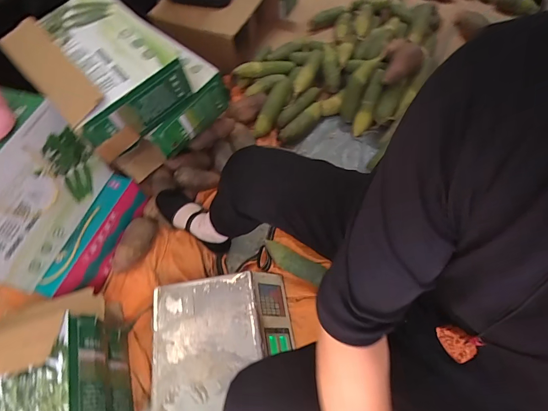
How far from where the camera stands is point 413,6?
134.6 cm

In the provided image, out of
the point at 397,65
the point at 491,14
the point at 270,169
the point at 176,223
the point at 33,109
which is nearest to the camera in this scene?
the point at 270,169

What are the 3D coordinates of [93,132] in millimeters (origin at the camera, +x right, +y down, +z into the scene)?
(-385, -156, 713)

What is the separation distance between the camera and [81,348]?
1.935ft

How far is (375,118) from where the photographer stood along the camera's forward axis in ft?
3.432

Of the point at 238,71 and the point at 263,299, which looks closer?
the point at 263,299

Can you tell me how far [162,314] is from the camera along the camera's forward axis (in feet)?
2.451

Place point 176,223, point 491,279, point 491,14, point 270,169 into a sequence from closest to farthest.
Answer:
point 491,279 → point 270,169 → point 176,223 → point 491,14

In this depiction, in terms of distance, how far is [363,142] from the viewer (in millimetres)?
1099

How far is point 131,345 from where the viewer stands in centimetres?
82.1

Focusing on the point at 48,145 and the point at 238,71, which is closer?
the point at 48,145

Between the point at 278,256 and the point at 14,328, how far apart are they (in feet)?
1.771

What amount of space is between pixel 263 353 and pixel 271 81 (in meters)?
0.920

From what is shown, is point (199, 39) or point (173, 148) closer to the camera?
point (173, 148)

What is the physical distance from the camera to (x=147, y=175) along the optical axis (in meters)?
0.911

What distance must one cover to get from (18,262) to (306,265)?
0.638 meters

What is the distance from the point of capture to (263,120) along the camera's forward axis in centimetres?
110.1

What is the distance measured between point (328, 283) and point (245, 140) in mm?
842

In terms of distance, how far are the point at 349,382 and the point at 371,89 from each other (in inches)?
36.18

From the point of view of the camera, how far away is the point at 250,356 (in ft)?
2.277

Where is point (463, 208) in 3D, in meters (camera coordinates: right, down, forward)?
(0.118, 0.002, 0.209)

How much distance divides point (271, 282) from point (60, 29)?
786 mm

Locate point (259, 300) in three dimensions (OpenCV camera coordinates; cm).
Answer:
(-3.4, 21.8, 77.3)
